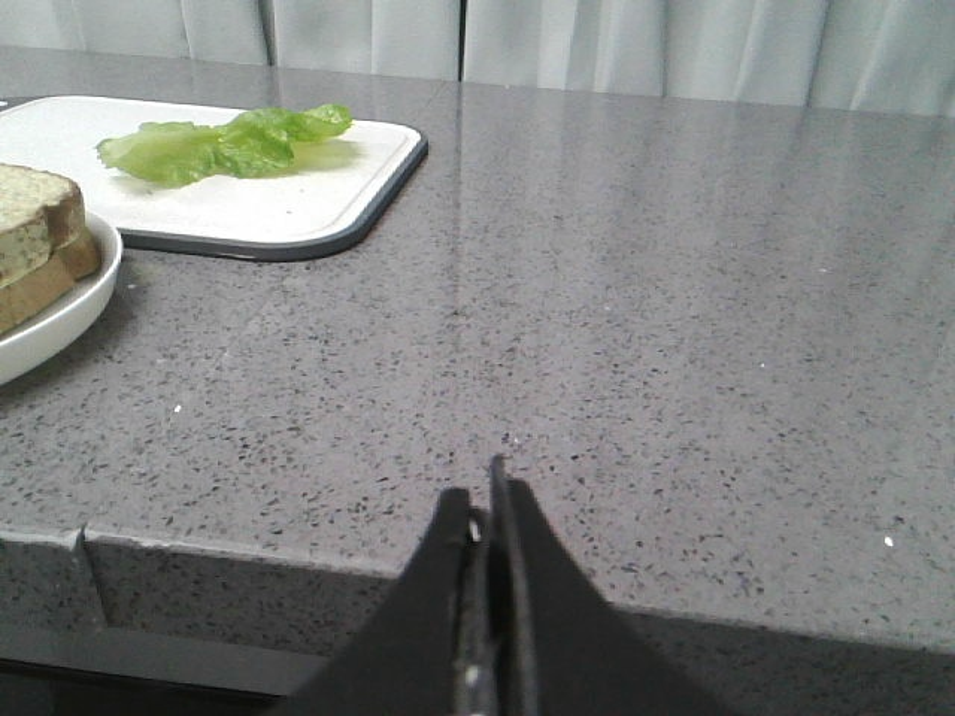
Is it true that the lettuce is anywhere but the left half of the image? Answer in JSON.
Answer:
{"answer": "no"}
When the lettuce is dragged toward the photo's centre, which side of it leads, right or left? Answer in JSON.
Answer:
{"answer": "right"}
